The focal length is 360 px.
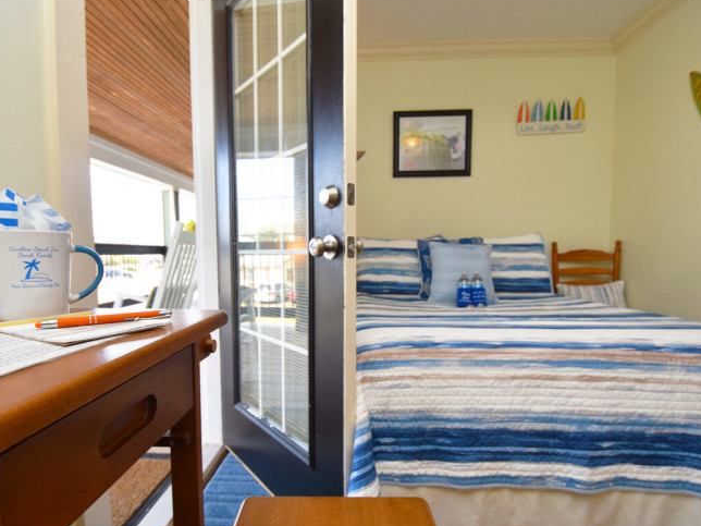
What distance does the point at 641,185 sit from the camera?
2408 millimetres

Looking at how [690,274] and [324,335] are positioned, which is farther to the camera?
[690,274]

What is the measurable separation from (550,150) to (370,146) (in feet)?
4.30

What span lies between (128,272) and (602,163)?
622cm

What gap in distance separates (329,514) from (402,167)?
239 cm

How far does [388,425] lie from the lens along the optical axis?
1090 millimetres

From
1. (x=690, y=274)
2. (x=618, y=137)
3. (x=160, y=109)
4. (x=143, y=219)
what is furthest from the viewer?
(x=143, y=219)

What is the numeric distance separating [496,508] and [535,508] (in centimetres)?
12

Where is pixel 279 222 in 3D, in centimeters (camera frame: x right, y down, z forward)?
(-26, -15, 128)

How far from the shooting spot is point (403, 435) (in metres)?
1.10

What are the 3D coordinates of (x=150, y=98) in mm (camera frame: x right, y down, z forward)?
(-1768, -1453, 3075)

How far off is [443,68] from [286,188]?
6.66 ft

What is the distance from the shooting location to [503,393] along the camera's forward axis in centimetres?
113

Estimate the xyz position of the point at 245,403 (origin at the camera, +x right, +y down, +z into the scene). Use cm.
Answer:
(-44, 58, 148)

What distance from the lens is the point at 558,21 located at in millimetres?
2384

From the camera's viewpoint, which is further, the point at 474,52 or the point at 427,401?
the point at 474,52

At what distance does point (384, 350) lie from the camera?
1.15 m

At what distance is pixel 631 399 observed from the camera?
44.4 inches

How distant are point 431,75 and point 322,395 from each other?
8.07 feet

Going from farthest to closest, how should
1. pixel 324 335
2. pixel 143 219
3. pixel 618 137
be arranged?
pixel 143 219, pixel 618 137, pixel 324 335

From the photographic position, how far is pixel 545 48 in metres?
2.57

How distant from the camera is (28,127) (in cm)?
69

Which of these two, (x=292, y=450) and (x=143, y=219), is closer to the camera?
(x=292, y=450)
